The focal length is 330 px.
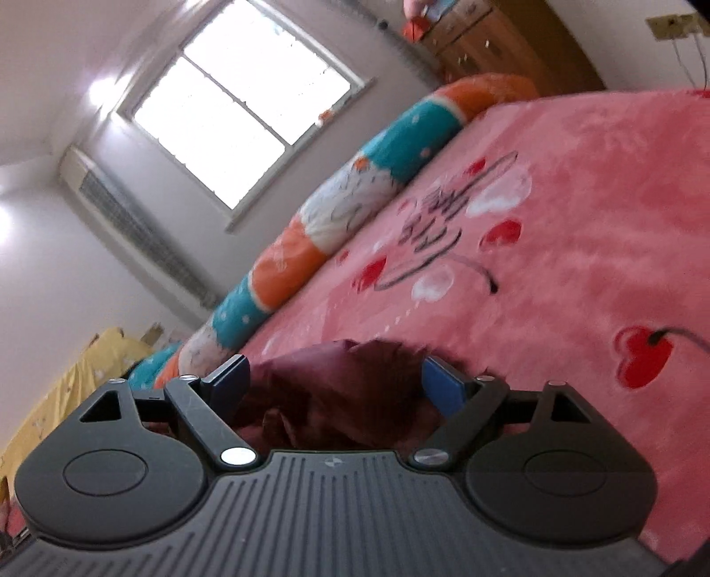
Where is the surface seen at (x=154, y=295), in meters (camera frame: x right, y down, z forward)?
(-1.586, -0.006, 2.272)

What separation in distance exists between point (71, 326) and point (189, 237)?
3.722ft

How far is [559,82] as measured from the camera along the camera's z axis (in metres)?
1.01

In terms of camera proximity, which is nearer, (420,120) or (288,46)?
(420,120)

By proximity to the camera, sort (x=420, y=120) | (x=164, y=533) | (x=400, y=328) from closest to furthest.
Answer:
1. (x=164, y=533)
2. (x=400, y=328)
3. (x=420, y=120)

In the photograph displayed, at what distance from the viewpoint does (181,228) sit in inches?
88.89

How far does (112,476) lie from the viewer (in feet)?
0.14

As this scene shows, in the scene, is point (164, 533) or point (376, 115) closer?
point (164, 533)

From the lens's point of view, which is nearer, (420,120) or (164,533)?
(164,533)

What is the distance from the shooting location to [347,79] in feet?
6.44

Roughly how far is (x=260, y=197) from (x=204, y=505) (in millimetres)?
2389

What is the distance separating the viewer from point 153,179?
212.0 centimetres

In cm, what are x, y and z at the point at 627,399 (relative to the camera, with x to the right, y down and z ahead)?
(15.0, 5.7, 12.6)

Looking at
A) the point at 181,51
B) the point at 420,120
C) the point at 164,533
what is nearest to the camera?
the point at 164,533

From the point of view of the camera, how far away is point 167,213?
2216 millimetres

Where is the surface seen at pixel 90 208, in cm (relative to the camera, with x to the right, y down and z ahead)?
(-223.6, -74.1, 205.1)

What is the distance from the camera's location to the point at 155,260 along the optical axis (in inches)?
88.87

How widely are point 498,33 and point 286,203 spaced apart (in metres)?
1.74

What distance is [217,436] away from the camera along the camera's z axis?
64 mm

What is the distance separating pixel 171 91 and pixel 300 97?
1091 millimetres

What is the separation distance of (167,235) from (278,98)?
4.423 ft

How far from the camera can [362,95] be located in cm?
194.3

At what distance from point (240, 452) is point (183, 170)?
2618 mm
